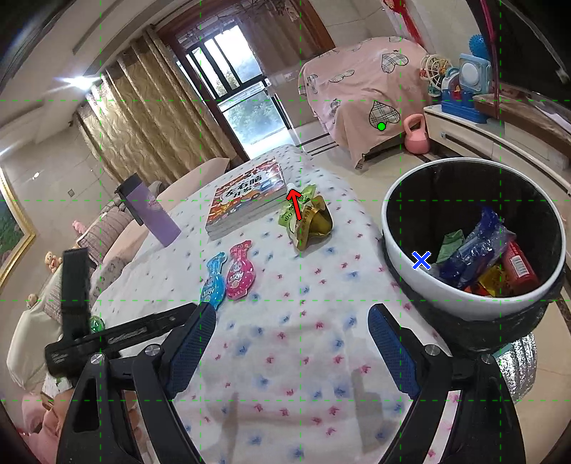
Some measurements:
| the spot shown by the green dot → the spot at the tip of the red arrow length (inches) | 44.7 |
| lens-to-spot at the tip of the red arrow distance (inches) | 13.3 |
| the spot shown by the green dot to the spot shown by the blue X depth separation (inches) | 33.5 |
